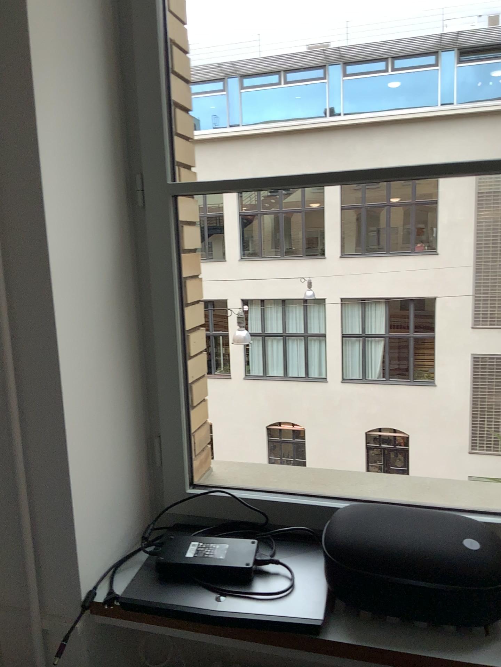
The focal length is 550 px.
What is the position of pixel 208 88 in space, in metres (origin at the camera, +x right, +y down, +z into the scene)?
(-0.28, -1.61, 3.75)

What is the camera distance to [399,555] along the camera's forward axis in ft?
3.17

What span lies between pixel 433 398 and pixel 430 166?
164 centimetres

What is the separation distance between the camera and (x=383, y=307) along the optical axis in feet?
8.65

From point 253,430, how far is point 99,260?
151 centimetres

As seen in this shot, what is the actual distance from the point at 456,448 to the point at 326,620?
164 cm

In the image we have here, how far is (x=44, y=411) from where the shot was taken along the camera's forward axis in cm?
103

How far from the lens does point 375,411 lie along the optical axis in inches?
103

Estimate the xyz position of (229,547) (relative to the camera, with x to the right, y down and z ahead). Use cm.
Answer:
(-4, 45, 114)

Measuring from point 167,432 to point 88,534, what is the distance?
0.94 ft

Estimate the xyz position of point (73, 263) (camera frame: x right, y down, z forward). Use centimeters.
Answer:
(-33, -12, 104)

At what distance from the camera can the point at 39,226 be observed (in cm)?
97

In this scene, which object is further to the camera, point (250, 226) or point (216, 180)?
point (250, 226)

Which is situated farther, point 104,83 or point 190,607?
point 104,83

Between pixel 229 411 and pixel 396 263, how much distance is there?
105 cm

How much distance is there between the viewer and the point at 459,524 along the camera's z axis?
1.03 meters

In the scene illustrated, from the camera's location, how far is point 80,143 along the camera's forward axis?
3.48ft

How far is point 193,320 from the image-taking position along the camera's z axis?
5.08ft

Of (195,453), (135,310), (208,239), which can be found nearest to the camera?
(135,310)

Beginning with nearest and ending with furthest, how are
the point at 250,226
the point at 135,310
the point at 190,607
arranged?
the point at 190,607, the point at 135,310, the point at 250,226

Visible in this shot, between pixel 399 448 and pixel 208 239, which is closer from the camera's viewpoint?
pixel 399 448

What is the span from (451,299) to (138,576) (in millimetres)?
1805

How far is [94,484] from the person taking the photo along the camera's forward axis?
111 centimetres
